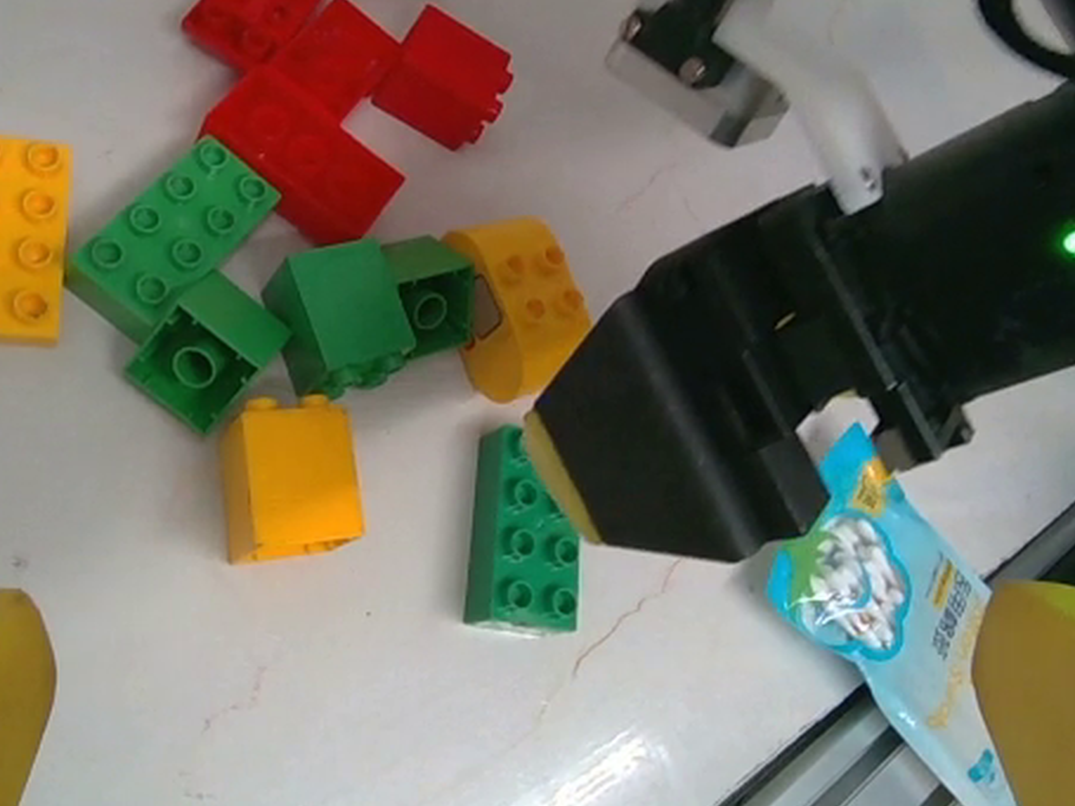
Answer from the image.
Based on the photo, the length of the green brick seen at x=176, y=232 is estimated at 6.4 cm.
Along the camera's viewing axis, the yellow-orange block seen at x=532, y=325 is 30.8 cm out.
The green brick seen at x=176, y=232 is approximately 2.9 cm in width.
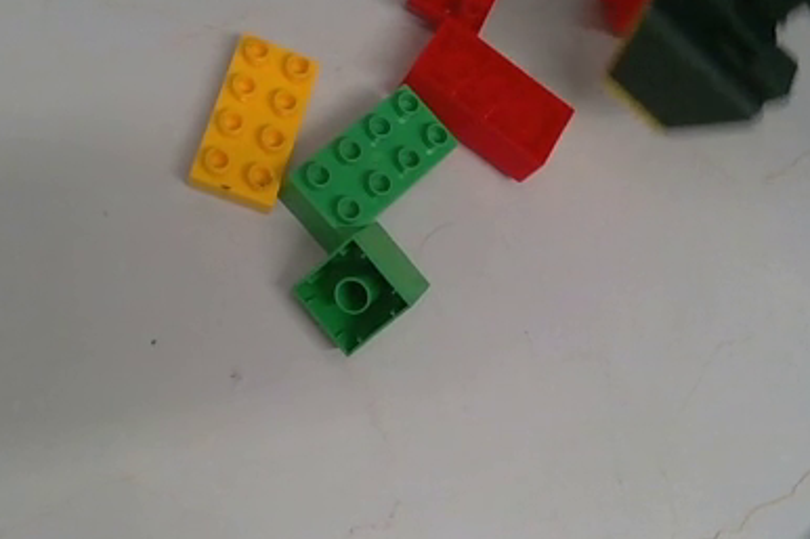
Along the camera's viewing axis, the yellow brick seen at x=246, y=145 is 29.8 cm out.
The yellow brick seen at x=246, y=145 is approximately 3.0 cm in width.
